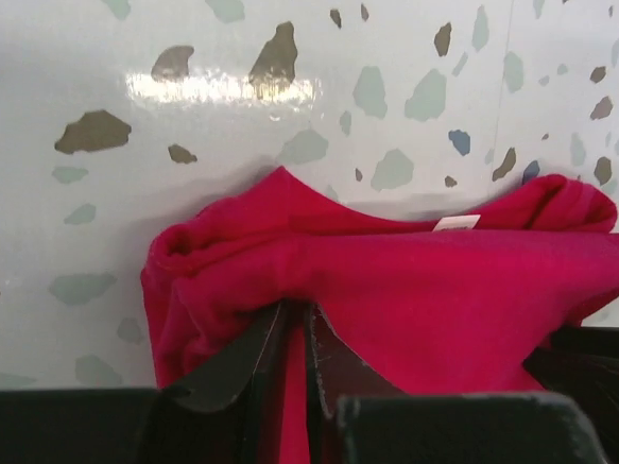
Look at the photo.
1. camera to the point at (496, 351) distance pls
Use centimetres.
20.3
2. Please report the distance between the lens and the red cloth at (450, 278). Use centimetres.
16.6
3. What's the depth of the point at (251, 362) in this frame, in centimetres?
8.8
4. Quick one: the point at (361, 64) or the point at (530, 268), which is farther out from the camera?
point at (530, 268)
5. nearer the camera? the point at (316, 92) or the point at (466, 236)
point at (316, 92)
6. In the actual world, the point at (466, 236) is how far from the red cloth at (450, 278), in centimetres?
2.2
